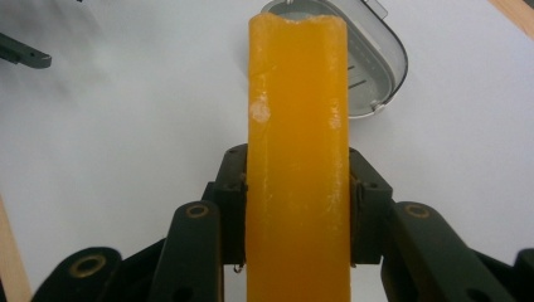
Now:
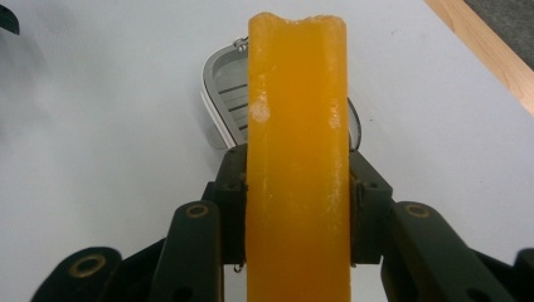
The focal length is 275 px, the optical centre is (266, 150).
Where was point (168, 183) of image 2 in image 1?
[223, 129]
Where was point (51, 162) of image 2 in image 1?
[113, 116]
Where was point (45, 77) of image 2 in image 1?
[101, 42]
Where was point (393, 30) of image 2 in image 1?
out of view
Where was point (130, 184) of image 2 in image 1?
[188, 131]
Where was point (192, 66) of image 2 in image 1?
[236, 27]
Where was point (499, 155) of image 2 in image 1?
[529, 95]
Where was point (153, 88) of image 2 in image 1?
[201, 48]
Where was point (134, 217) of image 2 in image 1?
[194, 160]
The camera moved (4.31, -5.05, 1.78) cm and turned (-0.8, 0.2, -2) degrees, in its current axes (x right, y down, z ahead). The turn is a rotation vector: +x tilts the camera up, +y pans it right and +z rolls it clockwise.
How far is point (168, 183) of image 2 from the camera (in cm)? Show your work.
Same point in image 1: (223, 129)
Lens distortion: small
Without the rotation = (223, 129) rotated by (0.8, -0.2, 2) degrees = (223, 124)
Shift in y = 124 − 183 = -59 px
Pixels from centre = 124 − 150 = -26 px
Depth = (focal length × move down − pixels from centre × move ahead) / shift = (275 × (-5.05) − (-26) × 1.78) / (-59) = (-1388.75 − (-46.28)) / (-59) = -1342.47 / (-59) = 22.8 cm
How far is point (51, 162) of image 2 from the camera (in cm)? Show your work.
Same point in image 1: (113, 116)
Lens distortion: small
Without the rotation = (113, 116) rotated by (0.8, -0.2, 2) degrees = (113, 107)
Shift in x = 113 − 51 = 62 px
Pixels from centre = 113 − 266 = -153 px
Depth = (focal length × move right − pixels from centre × move ahead) / shift = (275 × 4.31 − (-153) × 1.78) / 62 = (1185.25 − (-272.34)) / 62 = 1457.59 / 62 = 23.5 cm
